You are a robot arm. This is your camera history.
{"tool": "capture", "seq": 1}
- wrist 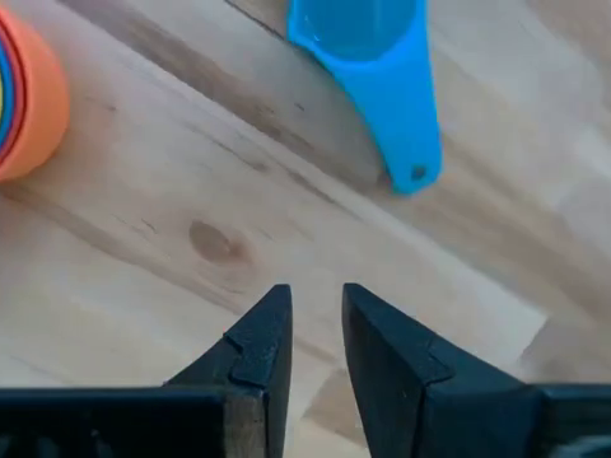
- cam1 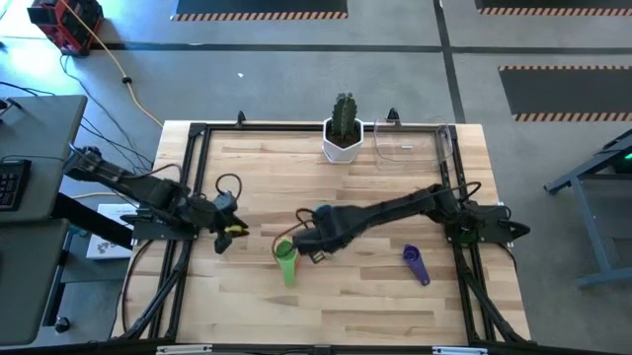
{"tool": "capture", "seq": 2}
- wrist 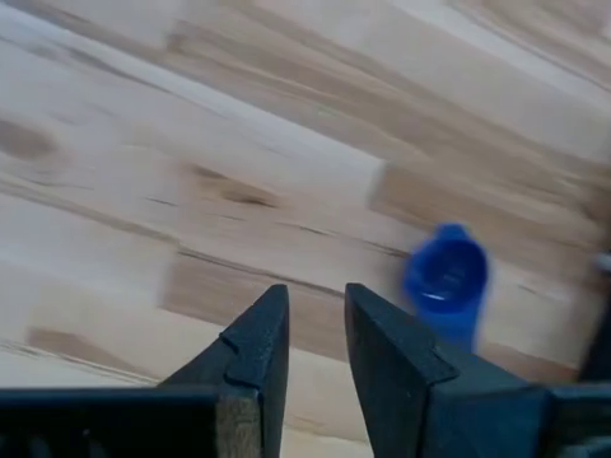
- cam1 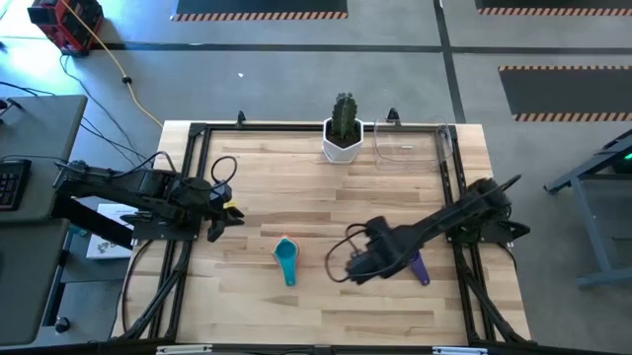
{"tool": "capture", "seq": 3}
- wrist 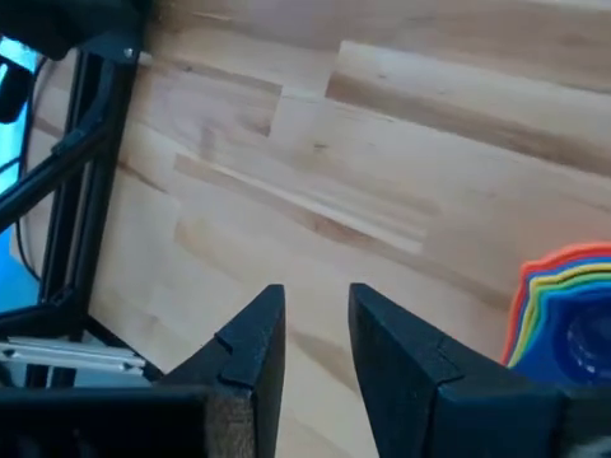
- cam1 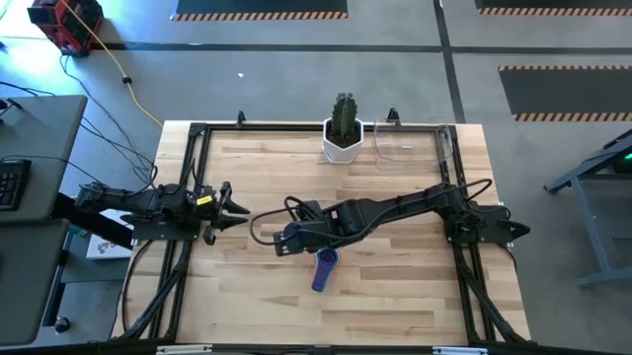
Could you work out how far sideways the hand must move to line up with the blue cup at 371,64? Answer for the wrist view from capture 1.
right by 30 millimetres
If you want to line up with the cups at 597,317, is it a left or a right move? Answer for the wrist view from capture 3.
right
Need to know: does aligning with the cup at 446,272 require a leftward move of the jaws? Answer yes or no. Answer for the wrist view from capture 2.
no
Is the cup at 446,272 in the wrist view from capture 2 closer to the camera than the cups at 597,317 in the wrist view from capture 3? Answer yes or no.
no
